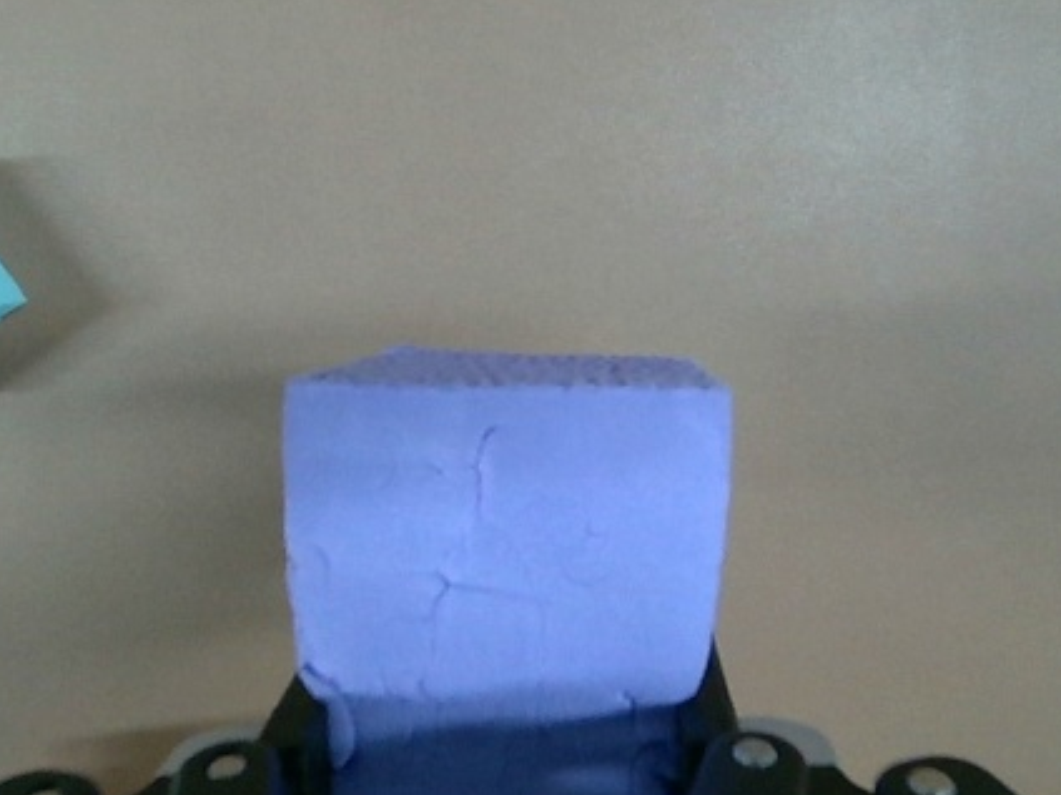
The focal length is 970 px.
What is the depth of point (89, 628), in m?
0.353
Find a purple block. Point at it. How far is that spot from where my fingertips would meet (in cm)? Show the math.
Where the fingertips would meet: pixel (516, 663), depth ≈ 16.4 cm
Purple block: pixel (505, 520), depth ≈ 12.1 cm
Forward = object depth − fingertip depth = 12.1 − 16.4 = -4.3 cm
Right of the fingertips ≈ 0.1 cm
Down from the fingertips ≈ -3.4 cm
Total distance = √(forward² + right² + down²) = √((-4.3)² + 0.1² + (-3.4)²) = 5.5 cm
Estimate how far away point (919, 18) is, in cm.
34.9
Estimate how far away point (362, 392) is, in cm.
12.0
